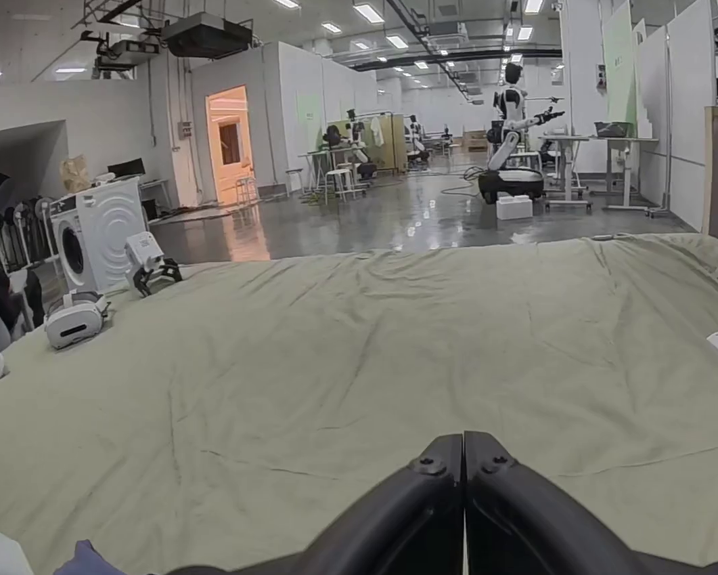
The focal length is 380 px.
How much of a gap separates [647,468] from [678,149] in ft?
10.396

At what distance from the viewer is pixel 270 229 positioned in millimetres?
4575

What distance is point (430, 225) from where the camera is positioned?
353.4 cm

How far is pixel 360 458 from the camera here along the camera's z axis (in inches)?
15.09

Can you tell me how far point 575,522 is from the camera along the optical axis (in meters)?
0.055

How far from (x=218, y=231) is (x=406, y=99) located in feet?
13.768

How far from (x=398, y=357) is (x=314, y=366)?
4.96 inches

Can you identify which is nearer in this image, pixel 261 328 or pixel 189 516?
pixel 189 516

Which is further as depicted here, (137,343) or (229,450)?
(137,343)

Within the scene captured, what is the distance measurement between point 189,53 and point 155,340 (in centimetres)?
760.0

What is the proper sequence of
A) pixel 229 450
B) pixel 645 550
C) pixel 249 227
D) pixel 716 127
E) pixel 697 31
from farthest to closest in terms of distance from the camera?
pixel 249 227 → pixel 697 31 → pixel 716 127 → pixel 229 450 → pixel 645 550

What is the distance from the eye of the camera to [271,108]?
660.8cm

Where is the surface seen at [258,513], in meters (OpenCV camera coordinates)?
(-0.110, 0.214, 0.334)

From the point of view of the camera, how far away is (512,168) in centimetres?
381.2

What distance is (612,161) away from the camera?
3899mm

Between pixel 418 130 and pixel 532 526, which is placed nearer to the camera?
pixel 532 526

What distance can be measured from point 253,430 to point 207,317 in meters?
0.433

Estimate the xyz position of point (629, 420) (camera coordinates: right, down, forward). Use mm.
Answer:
(280, 152, 325)

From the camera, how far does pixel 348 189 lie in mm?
5756

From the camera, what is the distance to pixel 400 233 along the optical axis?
3436 mm

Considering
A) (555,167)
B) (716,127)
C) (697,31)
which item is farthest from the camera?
(555,167)

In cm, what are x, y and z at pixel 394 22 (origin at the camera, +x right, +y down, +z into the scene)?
(37.2, -520.4, 645.1)

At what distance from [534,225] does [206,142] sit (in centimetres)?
667.6
